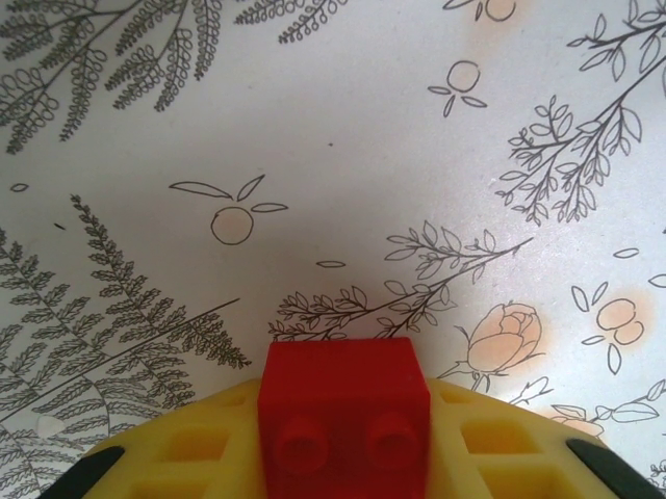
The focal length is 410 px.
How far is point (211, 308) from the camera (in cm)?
8.7
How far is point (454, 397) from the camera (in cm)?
8.0
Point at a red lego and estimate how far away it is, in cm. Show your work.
Pixel: (346, 404)
Opposite edges: (259, 418), (429, 418)
Apparent span = 429 - 259 = 170 px
Actual span ≈ 3.1 cm
Depth = focal length * actual span / apparent span = 410 * 3.1 / 170 = 7.5 cm
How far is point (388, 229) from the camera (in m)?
0.083
